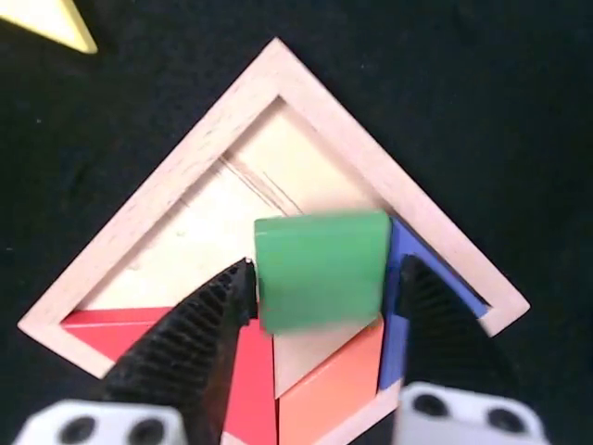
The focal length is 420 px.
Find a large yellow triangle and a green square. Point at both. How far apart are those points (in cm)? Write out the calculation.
Large yellow triangle: at (54, 19), depth ≈ 11.0 cm
Green square: at (321, 263), depth ≈ 12.5 cm
Gap across the image ≈ 9.7 cm
Depth gap = 12.5 − 11.0 = 1.5 cm
Distance = √(gap across the image² + depth gap²) = √(9.7² + 1.5²) = 9.8 cm
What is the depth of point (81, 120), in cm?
12.6
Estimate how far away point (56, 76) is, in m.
0.122
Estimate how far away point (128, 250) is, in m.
0.133
